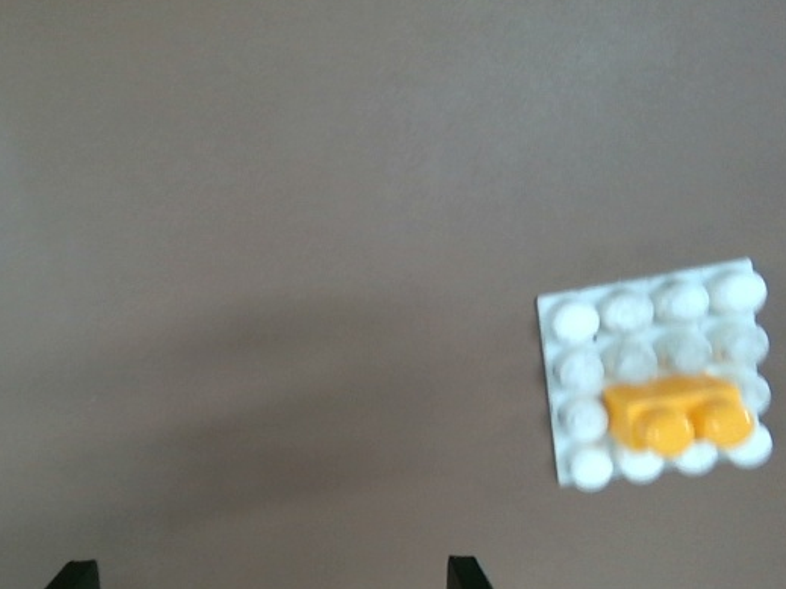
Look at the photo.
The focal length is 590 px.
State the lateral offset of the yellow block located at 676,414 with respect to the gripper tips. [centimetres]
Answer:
21.2 cm to the right
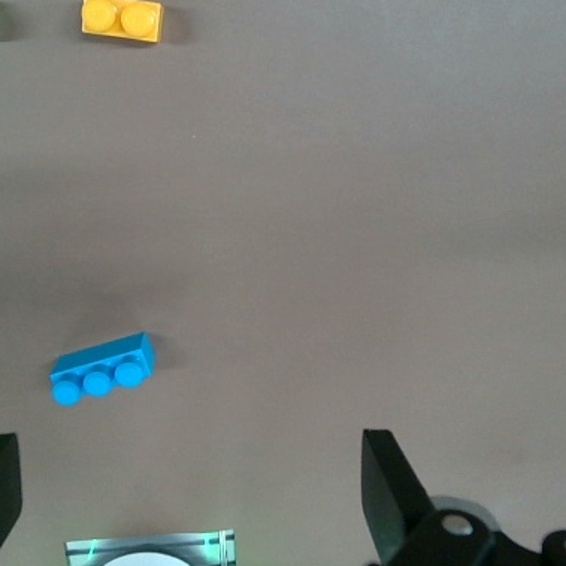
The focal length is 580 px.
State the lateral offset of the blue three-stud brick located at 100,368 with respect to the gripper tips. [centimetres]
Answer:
11.4 cm to the left
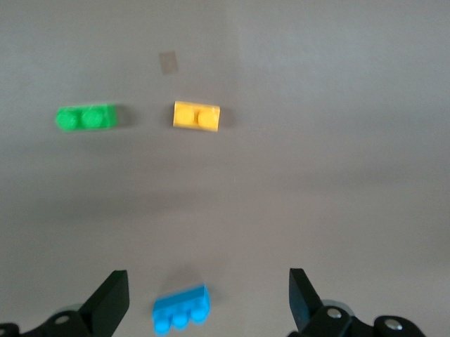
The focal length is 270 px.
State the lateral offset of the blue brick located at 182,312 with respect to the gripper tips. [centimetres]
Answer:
6.5 cm to the left
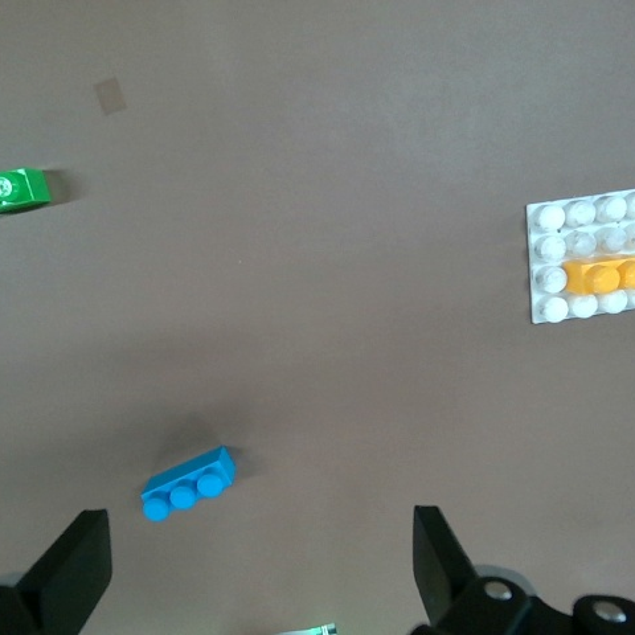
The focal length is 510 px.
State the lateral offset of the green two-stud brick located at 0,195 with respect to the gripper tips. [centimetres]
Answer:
25.9 cm to the left
